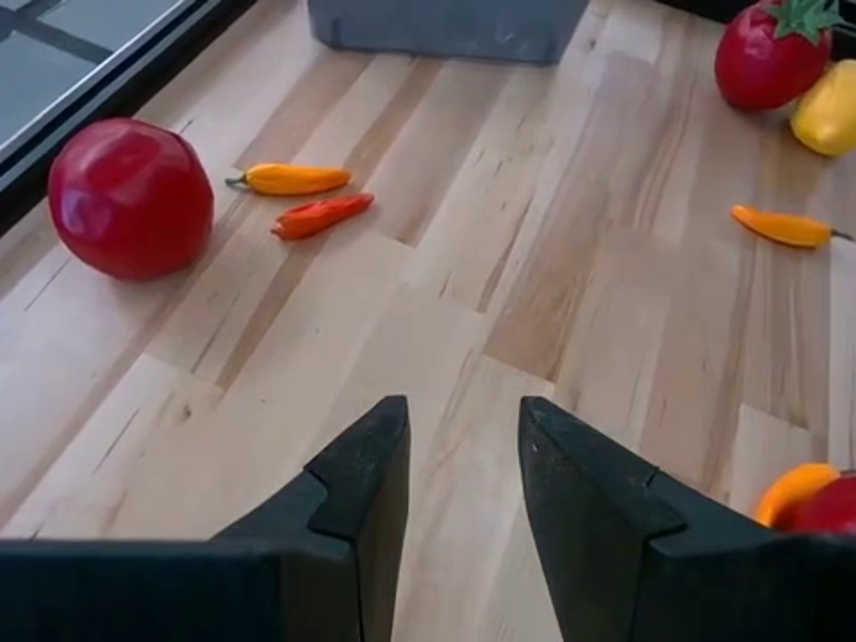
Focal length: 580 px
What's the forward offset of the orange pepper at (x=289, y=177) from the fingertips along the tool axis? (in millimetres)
Moving straight along its axis, the tool tip reaches the level of the orange pepper at (x=289, y=177) after 219 millimetres.
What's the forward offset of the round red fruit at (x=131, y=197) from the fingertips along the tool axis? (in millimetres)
Moving straight along its axis, the tool tip reaches the level of the round red fruit at (x=131, y=197) after 145 millimetres.
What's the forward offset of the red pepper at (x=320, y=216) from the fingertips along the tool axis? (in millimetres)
Moving straight along its axis, the tool tip reaches the level of the red pepper at (x=320, y=216) after 203 millimetres.
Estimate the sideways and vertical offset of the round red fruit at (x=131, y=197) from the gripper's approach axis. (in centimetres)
The sideways and vertical offset from the gripper's axis to the round red fruit at (x=131, y=197) is 13.0 centimetres to the left and 2.4 centimetres up.
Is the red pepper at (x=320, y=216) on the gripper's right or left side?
Compared with the jaws, the red pepper at (x=320, y=216) is off to the left.
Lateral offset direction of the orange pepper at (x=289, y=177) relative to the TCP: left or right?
Relative to my fingers, the orange pepper at (x=289, y=177) is on my left.
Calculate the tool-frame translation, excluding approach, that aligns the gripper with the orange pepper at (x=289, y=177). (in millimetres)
The sideways and vertical offset from the gripper's axis to the orange pepper at (x=289, y=177) is 79 millimetres to the left and 25 millimetres up.
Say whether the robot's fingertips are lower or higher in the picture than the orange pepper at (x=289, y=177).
The robot's fingertips are lower in the picture.
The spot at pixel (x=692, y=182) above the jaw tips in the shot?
Yes.
